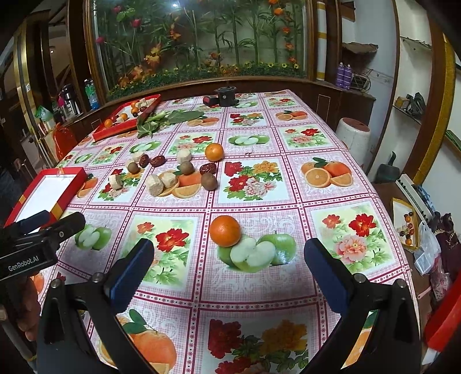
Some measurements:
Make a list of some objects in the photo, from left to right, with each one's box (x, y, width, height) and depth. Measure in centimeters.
- red tray: [93, 94, 67, 47], 45.1 cm
- beige food chunk: [109, 174, 14, 16], 25.9 cm
- brown round nut: [127, 162, 13, 12], 29.3 cm
- brown round nut: [139, 154, 10, 14], 31.0 cm
- beige food chunk: [145, 174, 19, 22], 24.6 cm
- brown round nut: [150, 155, 16, 12], 30.6 cm
- beige food chunk: [160, 172, 17, 16], 26.2 cm
- orange tangerine: [172, 184, 29, 15], 25.9 cm
- beige food chunk: [177, 149, 15, 15], 30.2 cm
- brown round nut: [179, 161, 16, 14], 27.8 cm
- brown round nut: [199, 163, 18, 12], 27.5 cm
- brown round nut: [201, 172, 17, 19], 24.6 cm
- orange tangerine: [205, 143, 19, 19], 29.3 cm
- orange tangerine: [209, 215, 32, 32], 17.5 cm
- orange tangerine: [301, 161, 15, 14], 27.0 cm
- orange tangerine: [305, 167, 26, 21], 24.7 cm
- orange tangerine: [330, 173, 23, 14], 23.0 cm
- purple bottle: [336, 62, 9, 25], 90.8 cm
- purple bottle: [343, 64, 10, 26], 92.2 cm

